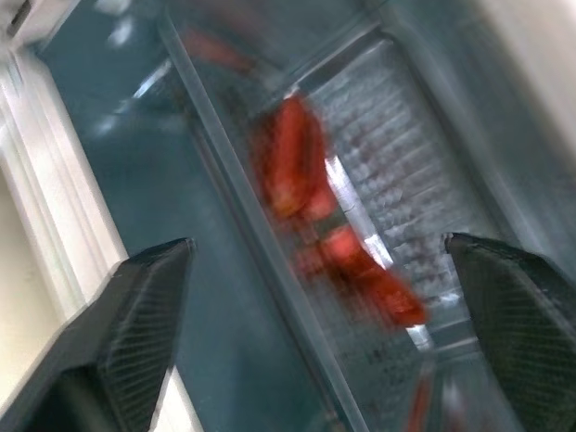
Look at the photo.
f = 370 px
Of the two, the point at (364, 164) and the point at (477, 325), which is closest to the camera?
The point at (477, 325).

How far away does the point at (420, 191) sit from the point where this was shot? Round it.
39 cm.

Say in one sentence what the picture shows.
The picture shows shiny reddish-orange objects in a dark container, seen between two dark gripper fingers.

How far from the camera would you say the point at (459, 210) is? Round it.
38 cm.

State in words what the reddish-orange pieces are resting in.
The reddish-orange pieces are in a dark grey-green container.

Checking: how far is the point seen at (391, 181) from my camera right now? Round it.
40 cm.

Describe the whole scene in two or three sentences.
A blurry view from above shows glossy reddish-orange pieces lying in a dark grey-green container with a textured, light-reflecting bottom. Dark gripper fingers reach in from the lower left and lower right. A pale, cream-coloured edge runs along the left side.

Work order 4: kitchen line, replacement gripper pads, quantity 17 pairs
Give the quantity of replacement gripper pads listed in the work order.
The work order lists 17 pairs of replacement gripper pads.

